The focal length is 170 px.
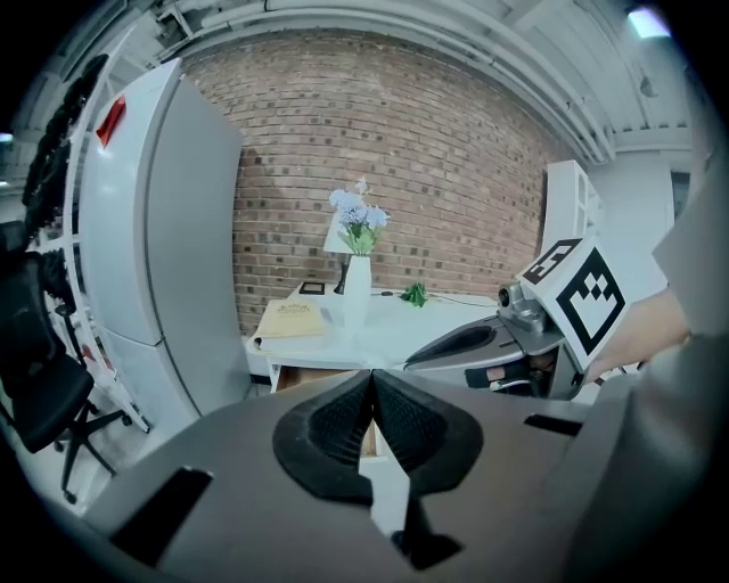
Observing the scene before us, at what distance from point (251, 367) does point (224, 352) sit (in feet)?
1.007

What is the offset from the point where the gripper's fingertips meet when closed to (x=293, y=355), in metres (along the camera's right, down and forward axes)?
(-0.177, 0.100, 0.251)

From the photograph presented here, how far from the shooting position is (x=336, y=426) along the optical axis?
0.070 m

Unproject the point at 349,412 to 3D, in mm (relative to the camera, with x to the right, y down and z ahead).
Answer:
(-10, 66, 80)

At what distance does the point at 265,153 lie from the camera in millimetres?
685

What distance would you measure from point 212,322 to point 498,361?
94.3cm

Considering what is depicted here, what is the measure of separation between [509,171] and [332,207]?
128.3 cm

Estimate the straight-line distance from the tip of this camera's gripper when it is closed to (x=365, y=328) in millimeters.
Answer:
413

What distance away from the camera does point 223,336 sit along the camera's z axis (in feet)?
2.294

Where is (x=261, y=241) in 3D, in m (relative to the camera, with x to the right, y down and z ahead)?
(-0.566, -0.251, 0.818)

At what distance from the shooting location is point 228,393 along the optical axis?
681 millimetres

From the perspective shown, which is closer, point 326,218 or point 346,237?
point 346,237

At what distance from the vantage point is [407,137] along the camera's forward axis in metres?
0.760

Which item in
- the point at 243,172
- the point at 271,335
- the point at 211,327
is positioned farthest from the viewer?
the point at 243,172

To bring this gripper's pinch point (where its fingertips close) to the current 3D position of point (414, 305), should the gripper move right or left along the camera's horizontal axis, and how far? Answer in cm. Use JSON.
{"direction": "right", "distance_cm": 20.3}

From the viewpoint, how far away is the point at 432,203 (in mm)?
890

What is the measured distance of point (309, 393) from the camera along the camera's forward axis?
0.075 meters

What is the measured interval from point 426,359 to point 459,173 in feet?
3.793

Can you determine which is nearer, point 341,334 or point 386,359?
point 386,359

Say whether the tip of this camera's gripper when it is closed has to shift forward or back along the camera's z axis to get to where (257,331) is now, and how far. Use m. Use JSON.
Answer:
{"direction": "forward", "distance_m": 0.231}

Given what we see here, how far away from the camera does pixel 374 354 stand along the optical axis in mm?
405

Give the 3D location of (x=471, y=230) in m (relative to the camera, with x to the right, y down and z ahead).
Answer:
(0.658, -0.371, 0.969)

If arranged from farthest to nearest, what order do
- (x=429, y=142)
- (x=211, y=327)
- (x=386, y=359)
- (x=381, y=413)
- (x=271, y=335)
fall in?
(x=429, y=142), (x=211, y=327), (x=386, y=359), (x=271, y=335), (x=381, y=413)

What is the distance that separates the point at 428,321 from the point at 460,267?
2.015 ft

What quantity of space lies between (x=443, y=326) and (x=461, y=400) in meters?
0.586

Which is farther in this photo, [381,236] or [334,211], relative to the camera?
[381,236]

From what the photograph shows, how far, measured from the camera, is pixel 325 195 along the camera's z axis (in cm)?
80.3
